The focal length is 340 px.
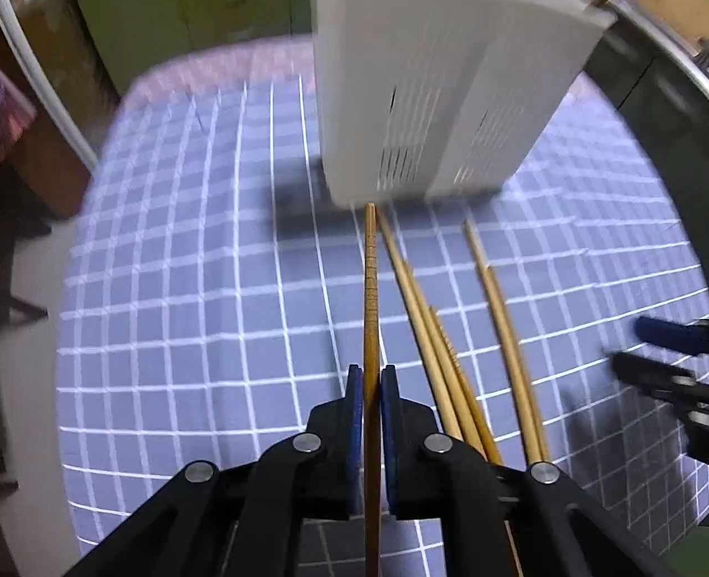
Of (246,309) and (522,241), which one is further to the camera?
(522,241)

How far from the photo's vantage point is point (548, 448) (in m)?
0.169

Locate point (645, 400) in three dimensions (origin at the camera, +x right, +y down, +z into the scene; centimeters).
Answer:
(21.8, 8.4, 17.9)

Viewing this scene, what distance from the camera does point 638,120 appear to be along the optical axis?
0.506 m

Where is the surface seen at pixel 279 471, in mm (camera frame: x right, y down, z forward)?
(-16, 39, 64)

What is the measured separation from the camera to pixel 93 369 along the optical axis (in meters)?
0.176

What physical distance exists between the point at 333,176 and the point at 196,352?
5.19 inches

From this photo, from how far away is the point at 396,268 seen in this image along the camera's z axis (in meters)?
0.207

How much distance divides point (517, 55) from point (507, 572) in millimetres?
180

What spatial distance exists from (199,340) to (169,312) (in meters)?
0.029

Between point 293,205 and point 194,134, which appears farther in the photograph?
point 194,134

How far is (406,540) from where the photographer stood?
0.493 ft

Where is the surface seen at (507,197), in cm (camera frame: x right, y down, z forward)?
(11.5, -6.9, 23.4)

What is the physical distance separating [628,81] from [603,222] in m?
0.626

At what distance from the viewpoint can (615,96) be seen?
1.763 ft

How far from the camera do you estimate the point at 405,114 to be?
6.01 inches

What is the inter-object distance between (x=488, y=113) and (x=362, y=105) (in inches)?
2.73

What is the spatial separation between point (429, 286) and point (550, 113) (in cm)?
13.1

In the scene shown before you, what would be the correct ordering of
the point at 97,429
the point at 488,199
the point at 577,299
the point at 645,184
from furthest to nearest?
the point at 645,184 > the point at 488,199 > the point at 577,299 > the point at 97,429

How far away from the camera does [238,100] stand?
26.5 centimetres

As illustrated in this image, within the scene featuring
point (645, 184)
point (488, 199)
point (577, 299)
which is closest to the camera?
point (577, 299)

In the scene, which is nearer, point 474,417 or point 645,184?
point 474,417

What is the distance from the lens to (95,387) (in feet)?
0.564
